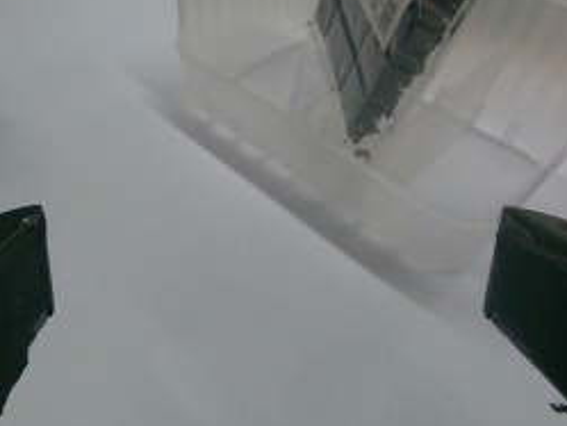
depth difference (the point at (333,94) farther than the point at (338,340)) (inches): 4.3
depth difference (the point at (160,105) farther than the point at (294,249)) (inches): 2.8
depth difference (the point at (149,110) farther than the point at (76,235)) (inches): 2.9
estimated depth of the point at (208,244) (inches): 10.8
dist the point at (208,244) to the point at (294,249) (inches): 1.9
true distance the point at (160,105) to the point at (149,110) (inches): 0.4
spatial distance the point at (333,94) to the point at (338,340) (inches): 7.2
